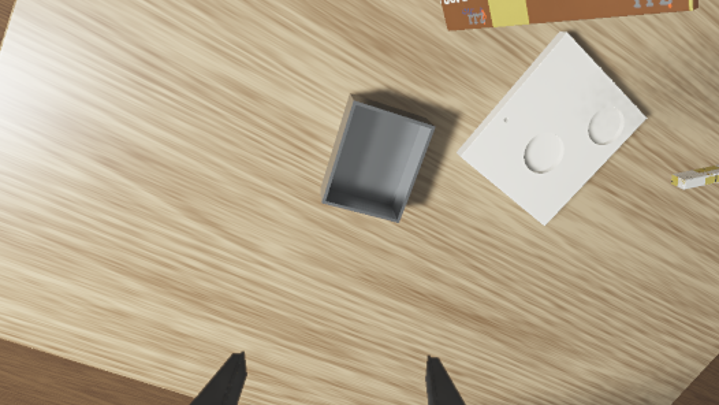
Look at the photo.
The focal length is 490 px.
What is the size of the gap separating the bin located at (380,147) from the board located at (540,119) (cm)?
~3.9 cm
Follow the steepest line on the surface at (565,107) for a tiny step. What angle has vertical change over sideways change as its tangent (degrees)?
~0 degrees
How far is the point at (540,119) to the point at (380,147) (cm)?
~14.5 cm
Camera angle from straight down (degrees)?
~22 degrees
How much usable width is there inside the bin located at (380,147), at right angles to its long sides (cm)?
~6.6 cm
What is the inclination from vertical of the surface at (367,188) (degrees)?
~90 degrees
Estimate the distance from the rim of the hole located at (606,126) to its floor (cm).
~0.6 cm
